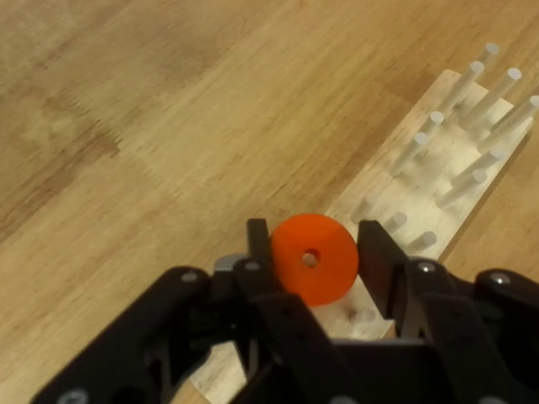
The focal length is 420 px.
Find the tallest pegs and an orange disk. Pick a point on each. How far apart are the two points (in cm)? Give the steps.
Tallest pegs: at (491, 101), depth: about 20.3 cm
Orange disk: at (312, 280), depth: about 16.6 cm
Difference across the image: about 12.2 cm
Depth difference = 20.3 - 16.6 = 3.7 cm
Total distance = sqrt(difference across the image^2 + depth difference^2) = sqrt(12.2^2 + 3.7^2) = 12.7 cm
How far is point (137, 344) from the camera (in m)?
0.09
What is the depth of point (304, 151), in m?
0.23
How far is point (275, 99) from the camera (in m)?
0.25
